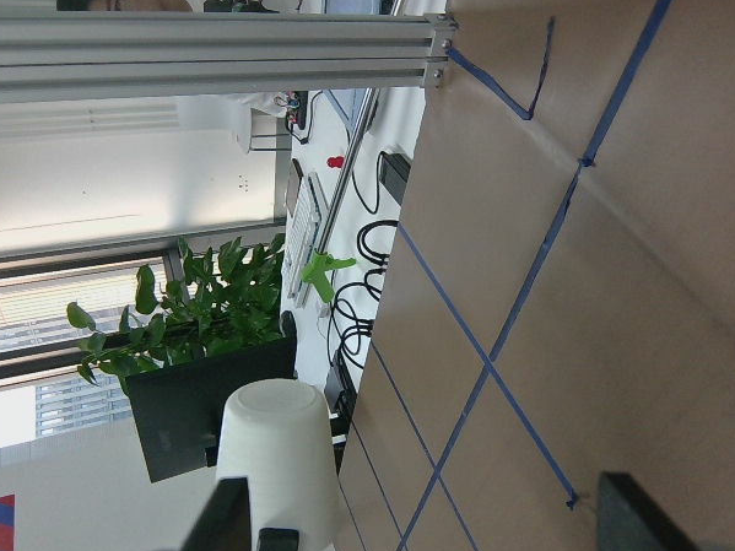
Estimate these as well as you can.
Need depth of pixel (599,108) from the camera. Report lengths in centimetres. Answer: ~41.1 centimetres
Estimate how far from the lens pixel (702,222) is. Report lengths in centimetres. Answer: ~35.1 centimetres
Give the depth of pixel (466,465) relative to the camera. Report lengths in centimetres. Answer: ~68.9 centimetres
Assess if pixel (351,433) is at a larger distance from the camera than pixel (682,142). True or false? Answer: true
Pixel (657,476) closer than 100 centimetres to the lens? True or false? Answer: true
how far apart pixel (599,108) and pixel (351,433)
Report lengths in centimetres. Answer: ~83.2 centimetres
Any idea how far pixel (702,222) is from pixel (700,340)? Report lengths in centimetres. Answer: ~7.7 centimetres
I'd like the distance from the camera to pixel (700,340). Report lengths in centimetres. Answer: ~36.5 centimetres
